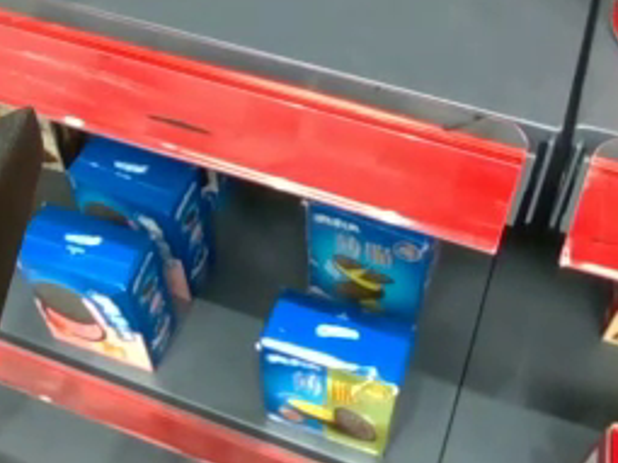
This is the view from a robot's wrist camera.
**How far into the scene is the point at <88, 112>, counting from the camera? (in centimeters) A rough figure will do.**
32

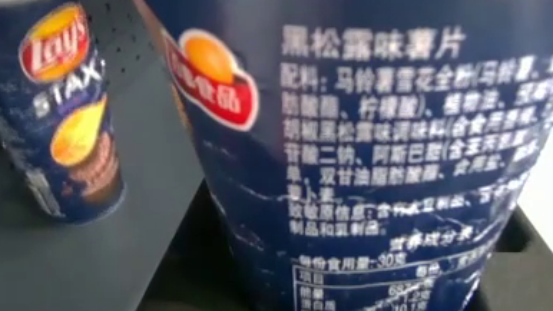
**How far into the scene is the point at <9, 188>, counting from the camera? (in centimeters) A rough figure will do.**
41

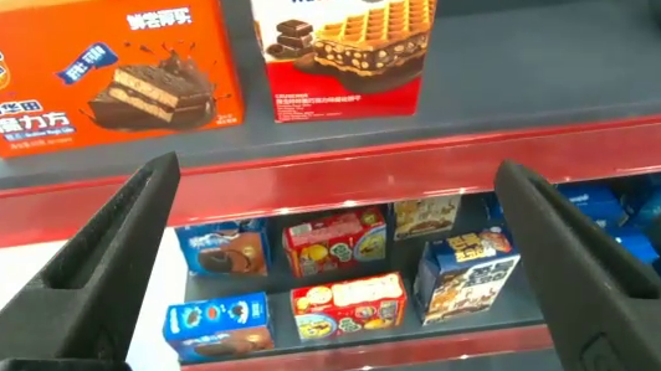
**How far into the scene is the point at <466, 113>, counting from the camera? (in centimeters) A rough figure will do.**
27

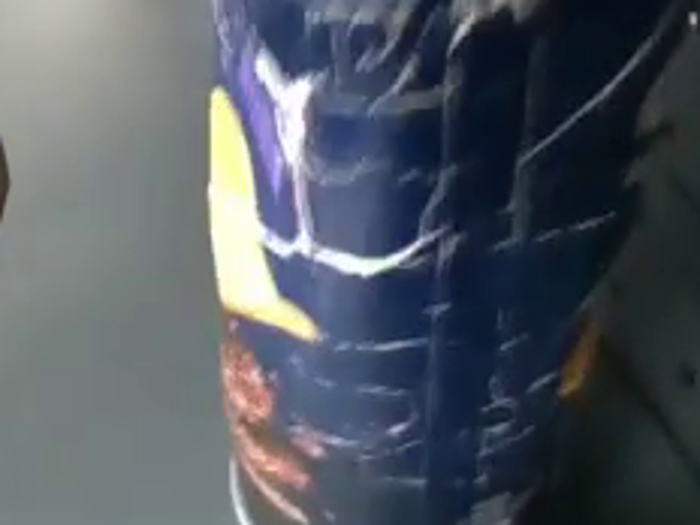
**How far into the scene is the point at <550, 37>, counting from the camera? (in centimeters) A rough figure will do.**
9

